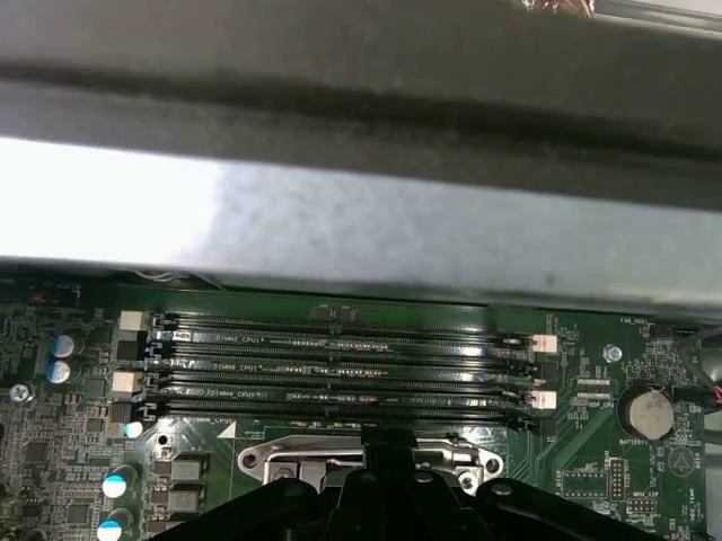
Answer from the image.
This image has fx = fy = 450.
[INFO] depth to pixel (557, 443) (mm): 183
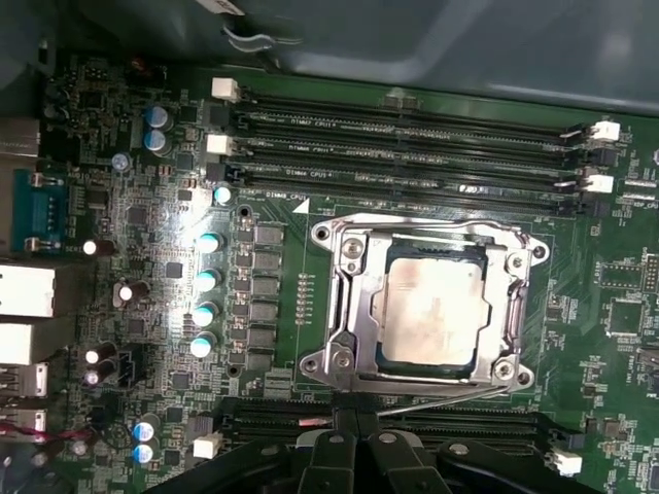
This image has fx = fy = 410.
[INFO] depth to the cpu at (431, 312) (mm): 168
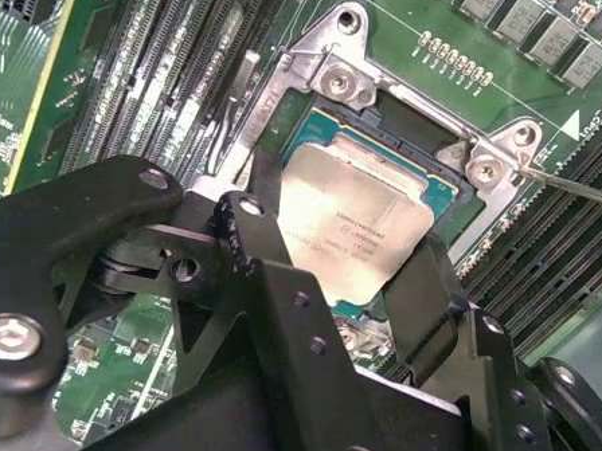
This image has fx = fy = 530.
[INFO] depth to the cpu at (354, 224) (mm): 146
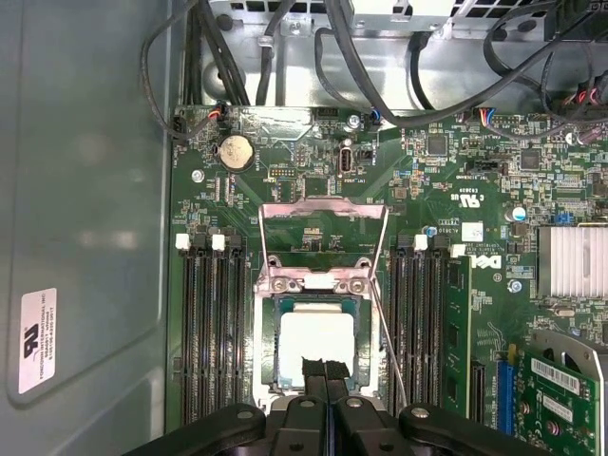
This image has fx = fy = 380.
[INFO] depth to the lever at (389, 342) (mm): 227
